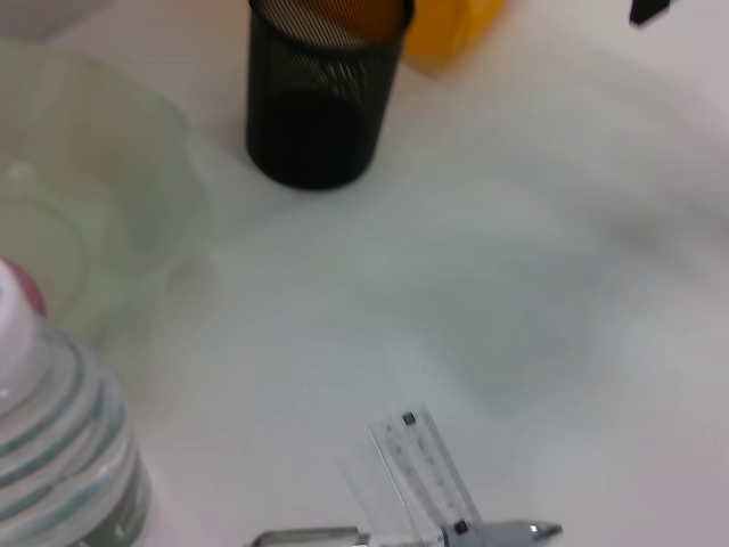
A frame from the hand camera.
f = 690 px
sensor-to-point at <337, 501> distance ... 30.4 cm
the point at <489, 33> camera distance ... 50.8 cm
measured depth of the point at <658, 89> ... 50.4 cm
